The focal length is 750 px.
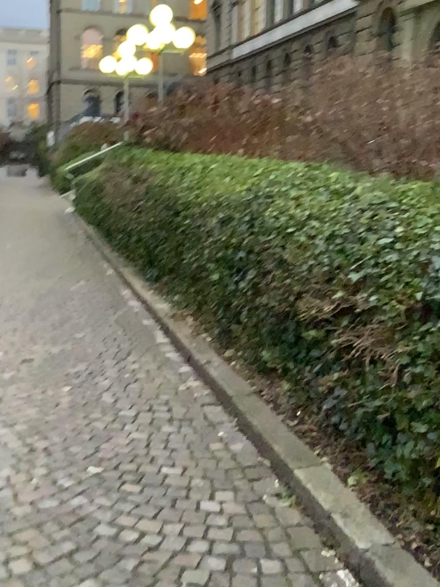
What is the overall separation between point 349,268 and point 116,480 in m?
1.47

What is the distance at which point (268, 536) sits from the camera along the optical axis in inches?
115

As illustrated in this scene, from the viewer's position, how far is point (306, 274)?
13.8 ft

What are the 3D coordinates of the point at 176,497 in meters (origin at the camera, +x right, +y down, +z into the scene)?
(-0.18, 0.86, 3.24)

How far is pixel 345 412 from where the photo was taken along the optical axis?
3486 millimetres

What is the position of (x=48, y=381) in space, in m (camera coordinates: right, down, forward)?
(-1.05, 0.53, 4.66)

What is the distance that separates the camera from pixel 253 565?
2.74 metres

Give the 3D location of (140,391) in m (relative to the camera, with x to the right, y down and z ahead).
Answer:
(-0.47, 0.58, 4.51)

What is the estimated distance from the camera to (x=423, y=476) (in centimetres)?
285

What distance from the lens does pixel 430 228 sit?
10.8ft

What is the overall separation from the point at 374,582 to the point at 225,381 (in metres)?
2.15

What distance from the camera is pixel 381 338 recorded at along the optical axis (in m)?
3.35

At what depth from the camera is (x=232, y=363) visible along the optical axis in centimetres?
482

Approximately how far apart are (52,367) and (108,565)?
2324 mm

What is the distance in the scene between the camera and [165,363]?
499cm
